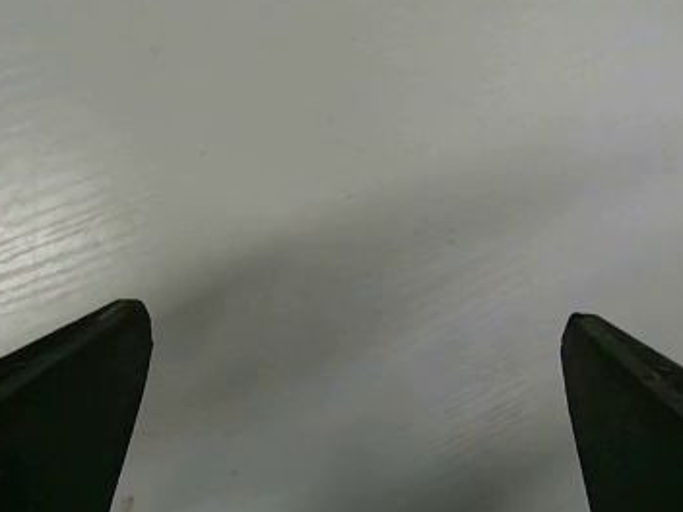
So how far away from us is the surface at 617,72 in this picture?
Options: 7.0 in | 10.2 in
10.2 in
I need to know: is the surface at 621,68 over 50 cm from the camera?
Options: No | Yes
No
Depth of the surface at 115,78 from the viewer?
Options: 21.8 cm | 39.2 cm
21.8 cm
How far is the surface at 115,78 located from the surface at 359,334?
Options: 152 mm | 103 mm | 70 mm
103 mm
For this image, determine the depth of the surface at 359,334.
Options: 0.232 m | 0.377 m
0.232 m
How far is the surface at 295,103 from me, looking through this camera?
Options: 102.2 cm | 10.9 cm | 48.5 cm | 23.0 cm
23.0 cm
